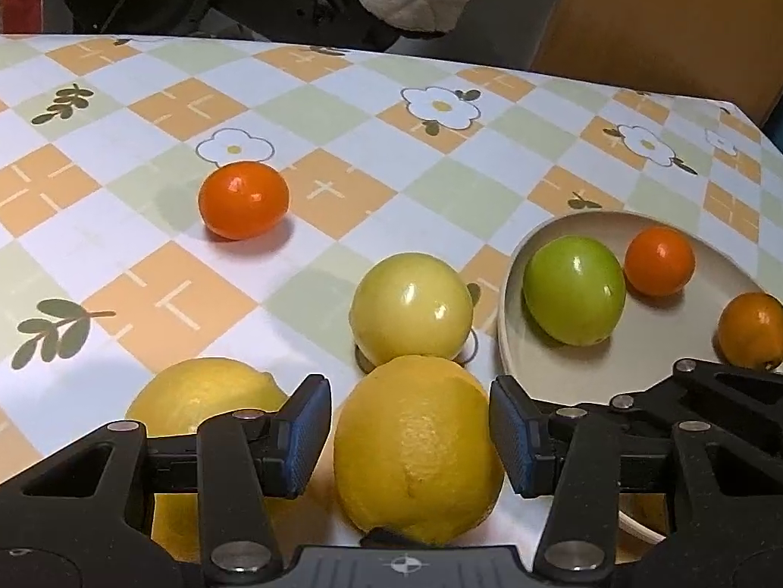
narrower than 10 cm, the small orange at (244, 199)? Yes.
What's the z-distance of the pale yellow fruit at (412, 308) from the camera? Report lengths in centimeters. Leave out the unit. 20.0
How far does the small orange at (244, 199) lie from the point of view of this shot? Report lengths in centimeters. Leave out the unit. 23.6
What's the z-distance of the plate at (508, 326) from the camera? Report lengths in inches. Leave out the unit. 9.0
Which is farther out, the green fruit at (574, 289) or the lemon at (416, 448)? green fruit
